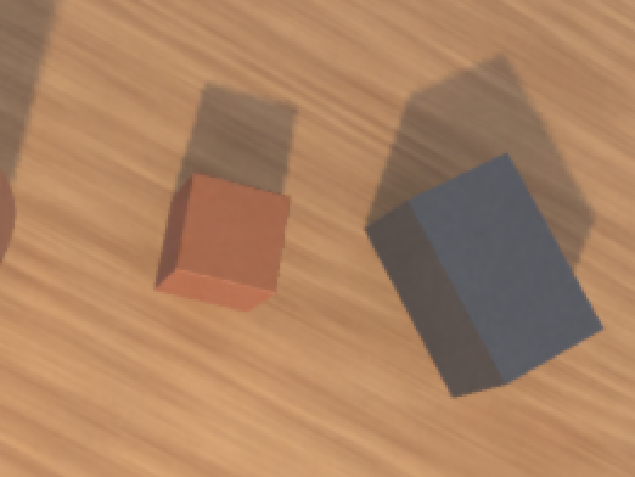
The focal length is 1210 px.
Q1. Distance of the block at (x=222, y=242) from the lens in centimetres? No need to be exact.
A1. Roughly 33 cm.

Q2. Going by depth from the camera, is the surface at (x=521, y=54) the nearer one relative to the surface at (x=3, y=54)?
A2. No.

Q3. How far from the block at (x=222, y=242) is the surface at (x=103, y=161) in centimetres? No need to be exact.
A3. Roughly 5 cm.

Q4. Report the depth value at the surface at (x=103, y=161). Measure in centimetres. No need to be exact.
A4. Roughly 35 cm.

Q5. Taking 50 cm as the threshold, is the surface at (x=234, y=427) beyond it from the camera?
A5. No.

Q6. what depth is the surface at (x=49, y=249) at
Measure in centimetres. No need to be exact.
A6. Roughly 34 cm.

Q7. The surface at (x=302, y=468) is how far from the camera in centimetres? No need to be exact.
A7. Roughly 35 cm.

